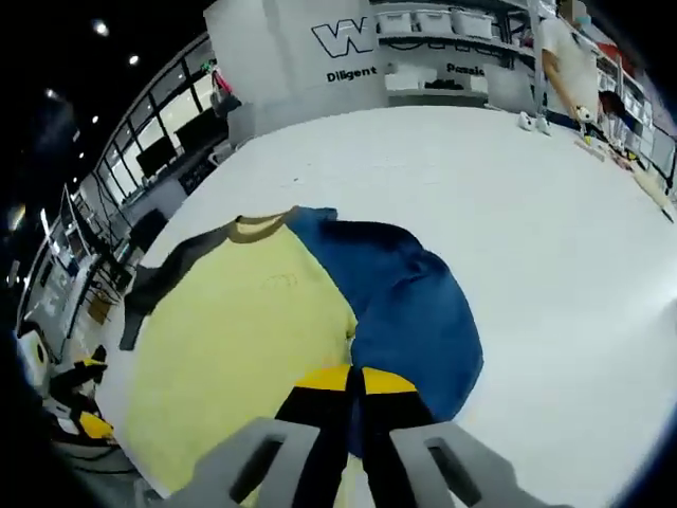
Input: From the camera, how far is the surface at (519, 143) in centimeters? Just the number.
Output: 38.2
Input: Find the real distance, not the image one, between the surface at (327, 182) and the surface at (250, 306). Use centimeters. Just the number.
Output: 25.1
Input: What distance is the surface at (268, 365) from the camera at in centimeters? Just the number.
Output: 18.3
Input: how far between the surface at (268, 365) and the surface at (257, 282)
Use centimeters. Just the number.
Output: 10.6
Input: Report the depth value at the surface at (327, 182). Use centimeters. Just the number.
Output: 37.5
